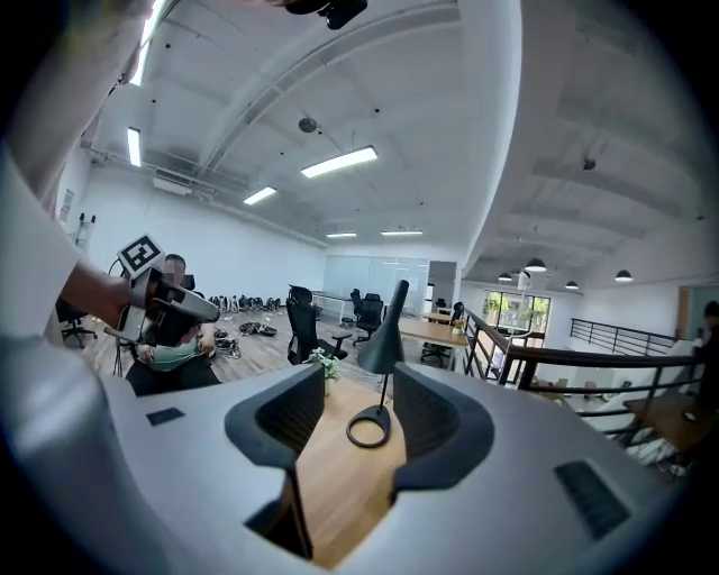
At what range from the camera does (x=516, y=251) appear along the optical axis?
13.592 ft

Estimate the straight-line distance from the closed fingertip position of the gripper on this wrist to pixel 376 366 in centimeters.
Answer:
36.1

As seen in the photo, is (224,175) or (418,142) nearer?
(418,142)

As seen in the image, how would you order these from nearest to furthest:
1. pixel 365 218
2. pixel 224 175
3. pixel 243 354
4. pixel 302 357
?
pixel 302 357
pixel 243 354
pixel 224 175
pixel 365 218

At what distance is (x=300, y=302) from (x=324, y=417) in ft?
3.660

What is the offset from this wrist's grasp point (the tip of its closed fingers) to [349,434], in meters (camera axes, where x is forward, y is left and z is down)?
(0.327, 0.028, 0.430)

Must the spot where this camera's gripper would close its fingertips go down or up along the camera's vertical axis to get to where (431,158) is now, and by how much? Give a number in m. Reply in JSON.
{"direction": "up", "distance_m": 2.319}

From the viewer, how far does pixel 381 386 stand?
1.913 m

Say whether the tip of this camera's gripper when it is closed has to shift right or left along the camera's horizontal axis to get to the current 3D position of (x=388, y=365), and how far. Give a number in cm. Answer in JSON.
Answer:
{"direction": "right", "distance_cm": 7.8}

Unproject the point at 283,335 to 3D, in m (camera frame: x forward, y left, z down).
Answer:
(3.254, 1.615, 1.080)

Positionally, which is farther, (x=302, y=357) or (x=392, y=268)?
(x=392, y=268)

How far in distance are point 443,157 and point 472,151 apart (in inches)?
20.82

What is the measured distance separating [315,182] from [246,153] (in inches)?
69.15

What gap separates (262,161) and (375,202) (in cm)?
310.1

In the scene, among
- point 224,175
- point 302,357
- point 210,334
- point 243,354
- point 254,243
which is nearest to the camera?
point 210,334

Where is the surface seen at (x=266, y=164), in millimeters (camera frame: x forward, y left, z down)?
(3069, 2144, -2716)

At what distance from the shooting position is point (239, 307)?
166.76 inches

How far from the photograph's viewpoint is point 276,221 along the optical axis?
5.029 metres

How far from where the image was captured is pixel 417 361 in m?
2.812

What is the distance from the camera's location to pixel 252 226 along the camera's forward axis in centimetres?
463.4

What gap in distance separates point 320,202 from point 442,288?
4.648 metres

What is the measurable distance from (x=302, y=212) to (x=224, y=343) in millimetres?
5128

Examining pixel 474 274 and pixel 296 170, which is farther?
pixel 474 274

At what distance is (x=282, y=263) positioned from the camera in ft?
18.319

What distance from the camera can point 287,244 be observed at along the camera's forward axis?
575.1 centimetres

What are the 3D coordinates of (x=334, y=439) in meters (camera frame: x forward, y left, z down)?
(0.408, 0.083, 0.485)

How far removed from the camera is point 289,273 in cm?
582.5
